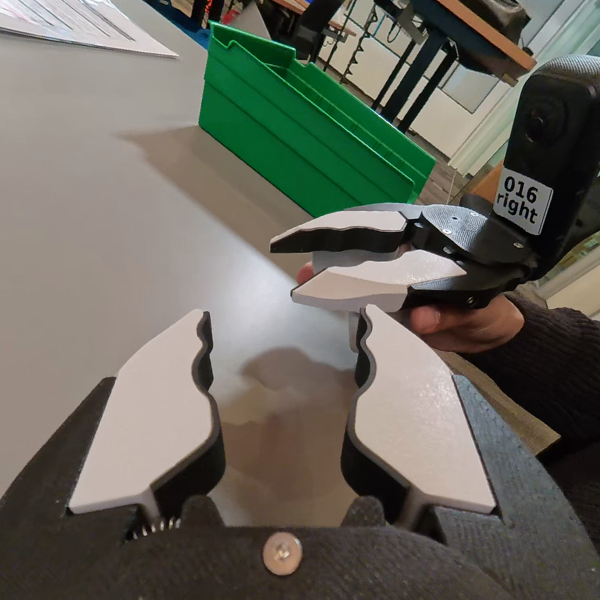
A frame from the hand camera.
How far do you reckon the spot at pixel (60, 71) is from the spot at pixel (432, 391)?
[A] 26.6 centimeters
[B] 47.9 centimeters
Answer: B
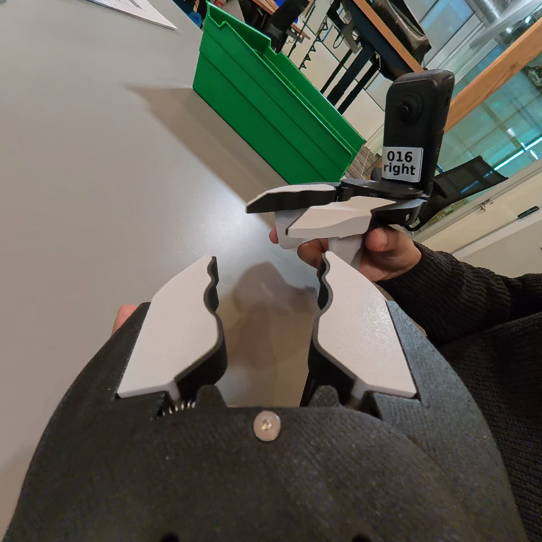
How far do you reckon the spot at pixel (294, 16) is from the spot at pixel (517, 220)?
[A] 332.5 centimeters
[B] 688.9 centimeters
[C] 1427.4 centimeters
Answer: A
